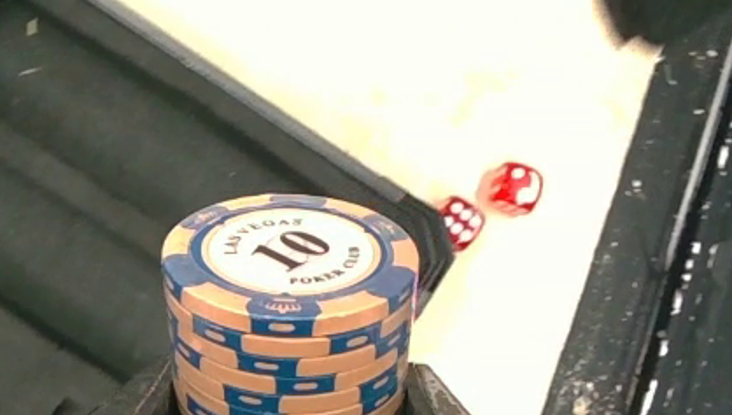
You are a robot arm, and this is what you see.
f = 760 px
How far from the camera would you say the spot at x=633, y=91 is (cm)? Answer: 34.5 centimeters
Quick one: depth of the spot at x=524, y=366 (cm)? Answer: 32.2 centimeters
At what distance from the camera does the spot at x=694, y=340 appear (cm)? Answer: 33.1 centimeters
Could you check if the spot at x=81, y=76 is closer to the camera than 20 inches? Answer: yes
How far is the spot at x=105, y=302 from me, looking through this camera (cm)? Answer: 26.5 centimeters
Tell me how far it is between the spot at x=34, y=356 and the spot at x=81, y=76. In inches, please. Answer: 4.1 inches
